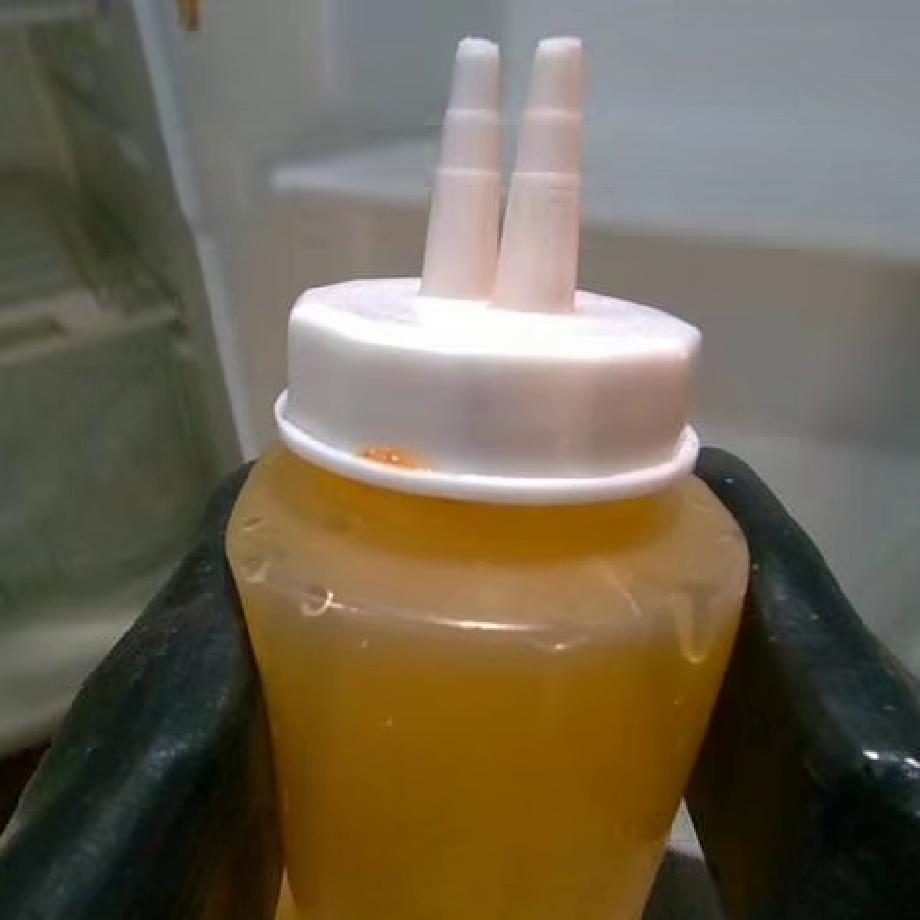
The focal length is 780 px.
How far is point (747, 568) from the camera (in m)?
0.07
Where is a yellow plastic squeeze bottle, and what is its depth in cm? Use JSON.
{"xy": [488, 566], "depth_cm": 5.8}
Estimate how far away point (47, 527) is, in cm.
57.9
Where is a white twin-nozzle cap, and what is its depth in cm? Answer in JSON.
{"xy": [470, 381], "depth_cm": 5.6}
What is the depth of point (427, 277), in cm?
6.6
